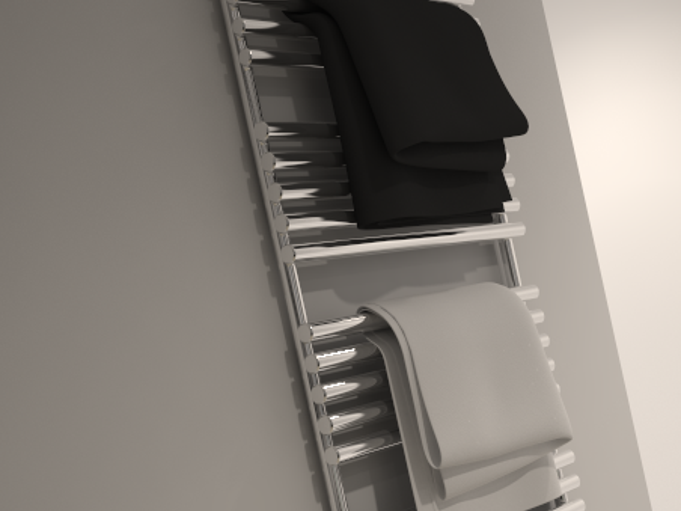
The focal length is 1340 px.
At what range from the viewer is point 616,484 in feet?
6.46

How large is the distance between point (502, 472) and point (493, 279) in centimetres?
33

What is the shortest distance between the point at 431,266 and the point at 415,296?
0.12m

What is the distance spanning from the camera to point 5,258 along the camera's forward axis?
127cm

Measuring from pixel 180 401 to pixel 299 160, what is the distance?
0.32 meters

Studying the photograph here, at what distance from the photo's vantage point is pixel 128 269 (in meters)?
1.37

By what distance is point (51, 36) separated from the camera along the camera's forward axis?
53.7 inches

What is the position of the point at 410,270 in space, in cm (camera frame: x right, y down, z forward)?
(9, 2, 171)

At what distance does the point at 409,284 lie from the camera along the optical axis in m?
1.70

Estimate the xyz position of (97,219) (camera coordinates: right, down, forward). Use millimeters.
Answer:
(-237, -34, 1355)

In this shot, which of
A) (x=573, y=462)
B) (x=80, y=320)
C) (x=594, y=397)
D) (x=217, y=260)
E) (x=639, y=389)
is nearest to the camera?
(x=80, y=320)

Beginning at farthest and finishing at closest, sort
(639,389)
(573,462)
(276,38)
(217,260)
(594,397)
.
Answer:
1. (639,389)
2. (594,397)
3. (573,462)
4. (276,38)
5. (217,260)

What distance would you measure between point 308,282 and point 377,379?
137mm

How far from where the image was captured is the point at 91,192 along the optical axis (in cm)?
136

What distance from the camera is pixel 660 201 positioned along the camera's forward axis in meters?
3.40

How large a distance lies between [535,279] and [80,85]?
2.58 ft

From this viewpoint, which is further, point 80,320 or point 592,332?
point 592,332

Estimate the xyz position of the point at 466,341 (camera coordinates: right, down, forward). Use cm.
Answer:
(15, 10, 161)

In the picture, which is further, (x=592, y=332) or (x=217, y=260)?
(x=592, y=332)

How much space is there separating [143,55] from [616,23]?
7.33ft

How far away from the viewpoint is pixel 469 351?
5.29 feet

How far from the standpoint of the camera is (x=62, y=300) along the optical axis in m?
1.30
